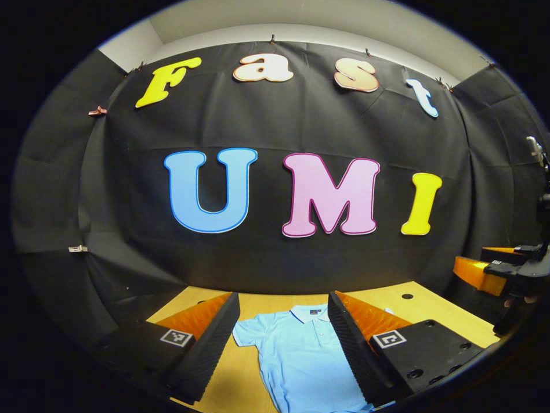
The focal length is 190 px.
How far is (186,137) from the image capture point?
0.581m

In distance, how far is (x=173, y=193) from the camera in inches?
23.62

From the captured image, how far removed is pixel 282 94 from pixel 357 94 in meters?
0.299

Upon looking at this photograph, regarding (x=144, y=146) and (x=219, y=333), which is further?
(x=144, y=146)

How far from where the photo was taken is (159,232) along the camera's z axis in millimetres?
623

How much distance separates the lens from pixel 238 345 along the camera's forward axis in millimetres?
383

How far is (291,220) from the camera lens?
0.619 m

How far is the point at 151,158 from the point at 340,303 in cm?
76.2

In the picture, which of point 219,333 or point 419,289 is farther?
point 419,289

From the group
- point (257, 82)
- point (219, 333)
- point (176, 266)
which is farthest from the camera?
point (176, 266)

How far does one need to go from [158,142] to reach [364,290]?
3.569 feet

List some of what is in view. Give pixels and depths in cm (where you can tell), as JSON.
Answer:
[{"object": "wooden table", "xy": [431, 309], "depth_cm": 40.2}, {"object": "light blue polo shirt", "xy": [301, 358]}]

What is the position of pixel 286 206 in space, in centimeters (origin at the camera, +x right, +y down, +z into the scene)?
(3.7, 0.0, 61.5)

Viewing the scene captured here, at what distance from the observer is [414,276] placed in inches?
25.27

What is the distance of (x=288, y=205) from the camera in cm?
61.5

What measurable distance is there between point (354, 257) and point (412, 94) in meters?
0.907

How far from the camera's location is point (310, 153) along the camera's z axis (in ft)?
1.953

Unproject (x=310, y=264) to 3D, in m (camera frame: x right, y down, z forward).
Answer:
(0.125, 0.240, 0.648)
